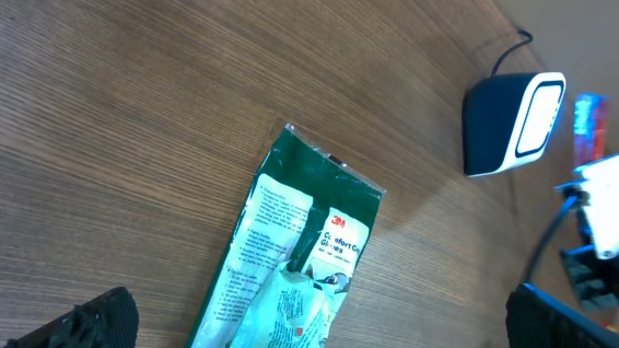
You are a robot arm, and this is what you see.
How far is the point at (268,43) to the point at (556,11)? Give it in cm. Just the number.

40.2

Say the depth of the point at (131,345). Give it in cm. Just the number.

9.3

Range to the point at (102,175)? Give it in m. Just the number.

0.234

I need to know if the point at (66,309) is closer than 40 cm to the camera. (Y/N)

Y

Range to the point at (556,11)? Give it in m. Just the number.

0.450

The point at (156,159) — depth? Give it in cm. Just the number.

25.1

